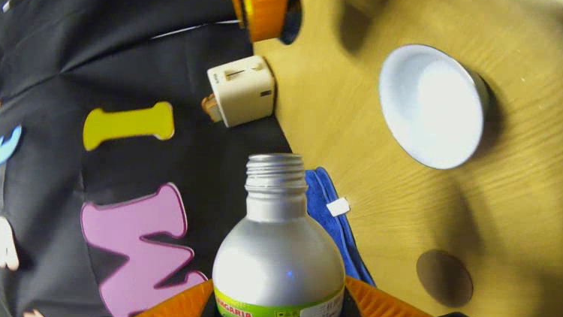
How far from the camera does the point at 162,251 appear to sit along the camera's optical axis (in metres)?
0.419

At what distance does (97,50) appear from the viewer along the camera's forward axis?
551mm

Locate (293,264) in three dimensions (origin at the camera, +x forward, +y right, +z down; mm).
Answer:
(84, 5, 46)

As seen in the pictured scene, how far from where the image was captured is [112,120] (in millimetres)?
574

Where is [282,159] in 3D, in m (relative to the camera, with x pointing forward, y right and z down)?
(0.096, 0.000, 0.001)

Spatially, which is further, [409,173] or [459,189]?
[409,173]

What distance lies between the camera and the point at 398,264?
0.307m

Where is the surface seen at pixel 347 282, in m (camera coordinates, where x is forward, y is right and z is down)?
(0.118, 0.039, 0.081)

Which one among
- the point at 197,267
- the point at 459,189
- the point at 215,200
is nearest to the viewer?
the point at 459,189

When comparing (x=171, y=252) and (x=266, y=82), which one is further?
(x=266, y=82)

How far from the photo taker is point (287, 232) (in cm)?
9.2

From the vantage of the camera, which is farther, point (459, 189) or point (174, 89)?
point (174, 89)

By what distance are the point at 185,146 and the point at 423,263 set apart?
58.6 cm

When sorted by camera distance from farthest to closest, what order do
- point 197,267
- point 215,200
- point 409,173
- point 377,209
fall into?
1. point 215,200
2. point 197,267
3. point 377,209
4. point 409,173

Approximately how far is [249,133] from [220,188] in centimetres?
20.3

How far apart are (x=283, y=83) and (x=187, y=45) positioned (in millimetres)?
359

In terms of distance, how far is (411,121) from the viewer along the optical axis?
144 mm

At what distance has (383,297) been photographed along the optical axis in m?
0.096

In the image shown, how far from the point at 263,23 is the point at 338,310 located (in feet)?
0.709

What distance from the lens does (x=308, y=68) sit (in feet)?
1.264

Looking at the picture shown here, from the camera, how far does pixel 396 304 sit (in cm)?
8.7

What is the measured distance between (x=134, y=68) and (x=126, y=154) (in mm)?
329

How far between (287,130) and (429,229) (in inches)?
19.01
